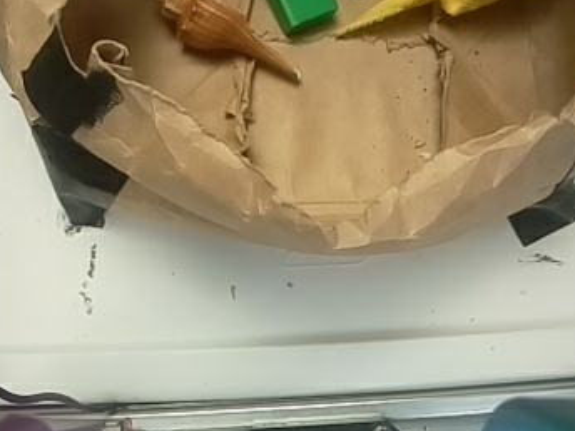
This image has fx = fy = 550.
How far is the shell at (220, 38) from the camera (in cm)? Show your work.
Real size ≈ 2.5 cm
Edges: (209, 54), (240, 14)
Size in pixels = sqrt((240 - 209)^2 + (54 - 14)^2) = 51 px
Distance from the camera = focal length * real size / size in pixels = 550 * 2.5 / 51 = 27.0 cm
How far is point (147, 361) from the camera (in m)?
0.283
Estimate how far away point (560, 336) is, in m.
0.278
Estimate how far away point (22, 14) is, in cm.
17.7
